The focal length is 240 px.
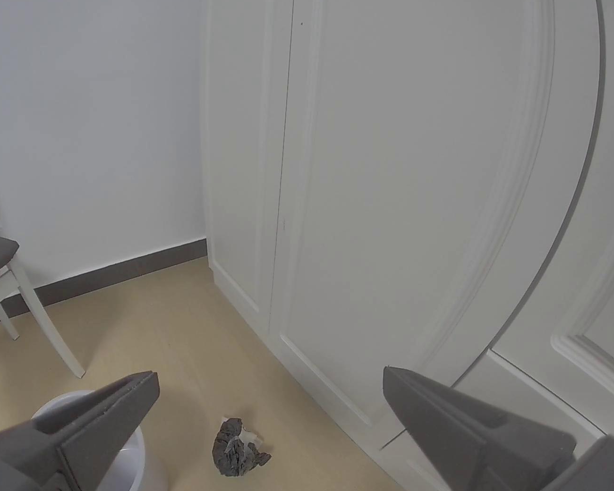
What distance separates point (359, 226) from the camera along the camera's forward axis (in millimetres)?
347

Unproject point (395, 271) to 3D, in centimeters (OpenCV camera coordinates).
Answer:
(11.8, 3.4, 32.1)

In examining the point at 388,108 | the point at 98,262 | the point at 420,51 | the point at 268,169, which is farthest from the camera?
the point at 98,262

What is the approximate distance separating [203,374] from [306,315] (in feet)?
1.198

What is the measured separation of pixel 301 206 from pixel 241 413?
518 mm

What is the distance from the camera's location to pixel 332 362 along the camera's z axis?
473mm

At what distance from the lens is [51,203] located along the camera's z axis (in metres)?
0.528

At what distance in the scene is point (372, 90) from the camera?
27.1cm

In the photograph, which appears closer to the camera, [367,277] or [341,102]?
[341,102]

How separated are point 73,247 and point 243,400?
79.5 cm

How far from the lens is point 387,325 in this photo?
351mm

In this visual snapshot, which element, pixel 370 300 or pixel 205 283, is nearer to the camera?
pixel 370 300

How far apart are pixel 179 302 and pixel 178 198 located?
1.344 ft

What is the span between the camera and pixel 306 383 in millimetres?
580

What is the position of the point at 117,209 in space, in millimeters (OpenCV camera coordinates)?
(-680, -136, 714)

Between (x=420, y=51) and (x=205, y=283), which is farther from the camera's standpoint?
(x=205, y=283)

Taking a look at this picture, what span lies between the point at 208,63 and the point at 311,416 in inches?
37.70

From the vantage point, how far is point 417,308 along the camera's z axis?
30.7 cm

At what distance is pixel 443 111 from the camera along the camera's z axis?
22.4 cm

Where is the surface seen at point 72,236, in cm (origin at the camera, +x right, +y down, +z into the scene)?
(-82.3, -3.7, 62.0)

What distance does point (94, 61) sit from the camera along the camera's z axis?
0.454 m

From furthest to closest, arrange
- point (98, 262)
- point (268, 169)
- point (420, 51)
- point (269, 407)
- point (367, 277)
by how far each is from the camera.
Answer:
1. point (98, 262)
2. point (269, 407)
3. point (268, 169)
4. point (367, 277)
5. point (420, 51)

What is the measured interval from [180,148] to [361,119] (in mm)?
756
